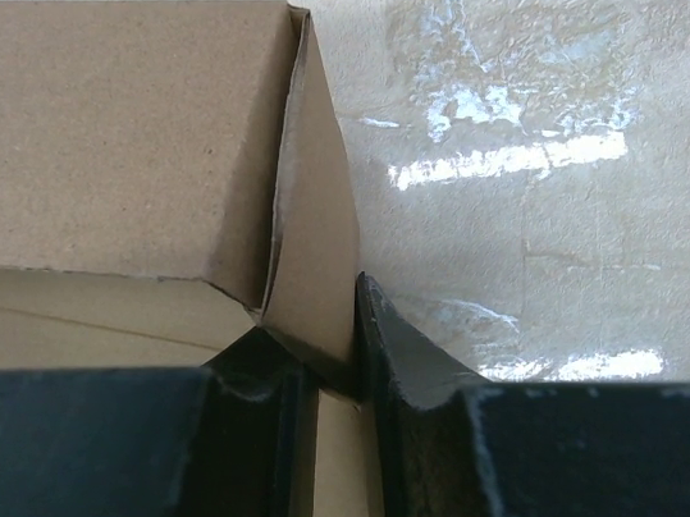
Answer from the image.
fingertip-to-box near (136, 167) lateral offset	Left: 2.9 cm
